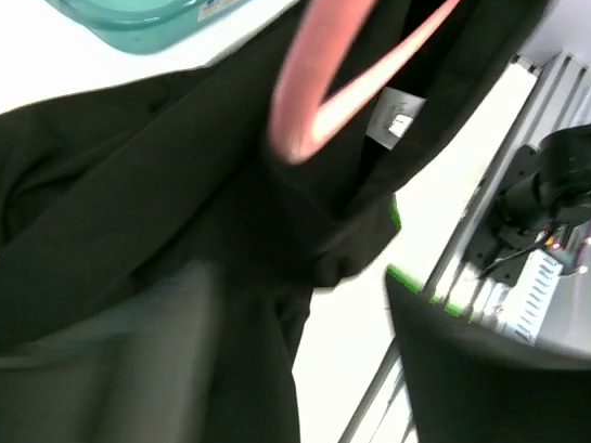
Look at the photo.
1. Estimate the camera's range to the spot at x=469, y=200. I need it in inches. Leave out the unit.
20.5
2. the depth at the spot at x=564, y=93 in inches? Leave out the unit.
24.3
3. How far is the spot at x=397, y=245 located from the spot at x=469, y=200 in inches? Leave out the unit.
4.8
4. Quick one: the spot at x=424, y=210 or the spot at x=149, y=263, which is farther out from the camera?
spot at x=424, y=210
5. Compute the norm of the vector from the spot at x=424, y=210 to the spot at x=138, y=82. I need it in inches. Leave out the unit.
14.1
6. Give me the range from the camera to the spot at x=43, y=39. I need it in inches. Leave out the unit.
18.7
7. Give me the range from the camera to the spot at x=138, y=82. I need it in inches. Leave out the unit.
18.3
